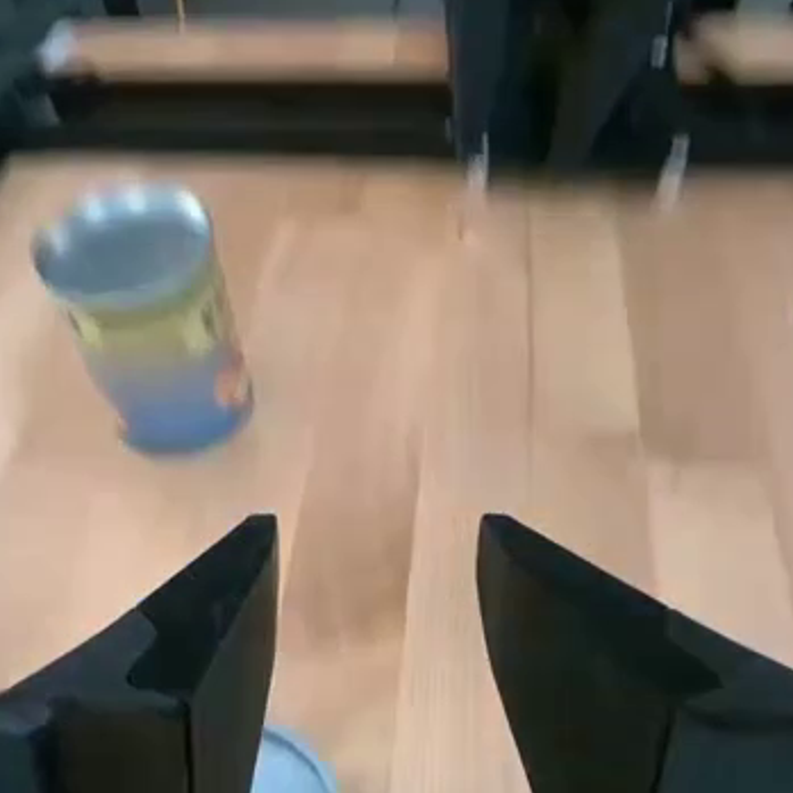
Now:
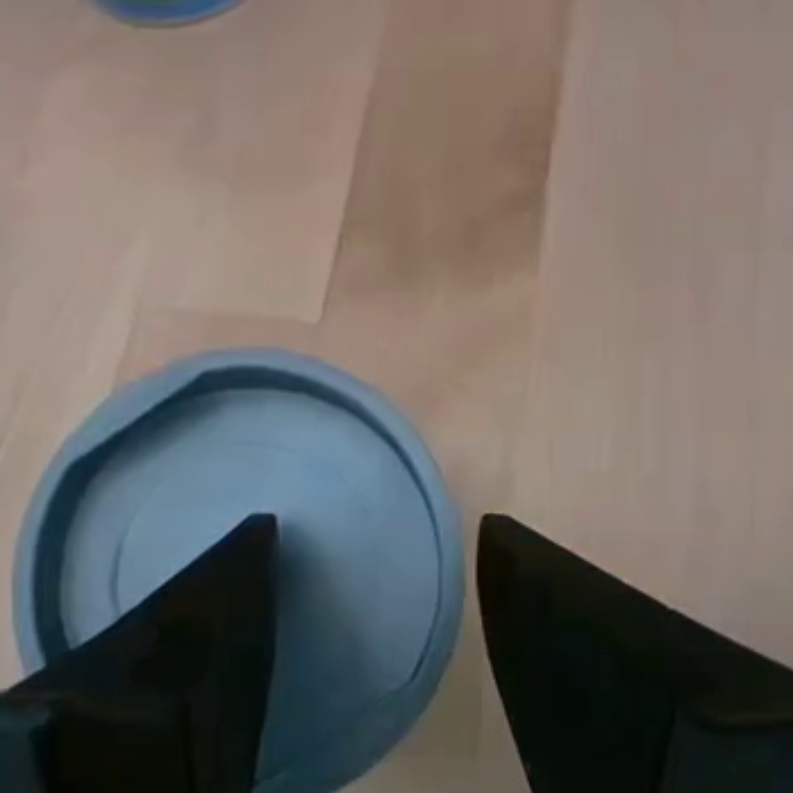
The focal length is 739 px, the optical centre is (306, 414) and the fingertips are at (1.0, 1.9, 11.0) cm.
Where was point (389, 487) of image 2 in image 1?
out of view
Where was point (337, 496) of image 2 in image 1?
out of view
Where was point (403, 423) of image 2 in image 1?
[319, 754]
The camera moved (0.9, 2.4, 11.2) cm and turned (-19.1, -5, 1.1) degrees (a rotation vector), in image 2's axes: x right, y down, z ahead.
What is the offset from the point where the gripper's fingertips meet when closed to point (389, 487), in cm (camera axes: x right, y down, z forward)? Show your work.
Match in image 1: out of view, so can't triangulate
Estimated depth ~ 10.8 cm
Right of the camera = (x - centre x) * depth / focal length = (389 - 306) * 10.8 / 739 = 1.2 cm
Down from the camera = (y - centre y) * depth / focal length = (487 - 414) * 10.8 / 739 = 1.1 cm
From the fingertips = (right, down, depth) - fingertips = (1.2, 1.1, 10.8) - (1.0, 1.9, 11.0) = (0.2, -0.8, -0.2) cm
Between the fingers? yes
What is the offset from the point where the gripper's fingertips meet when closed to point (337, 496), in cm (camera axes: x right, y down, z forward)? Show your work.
Match in image 1: out of view, so can't triangulate
Estimated depth ~ 10.9 cm
Right of the camera = (x - centre x) * depth / focal length = (337 - 306) * 10.9 / 739 = 0.5 cm
Down from the camera = (y - centre y) * depth / focal length = (496 - 414) * 10.9 / 739 = 1.2 cm
From the fingertips = (right, down, depth) - fingertips = (0.5, 1.2, 10.9) - (1.0, 1.9, 11.0) = (-0.5, -0.7, -0.1) cm
Between the fingers? yes
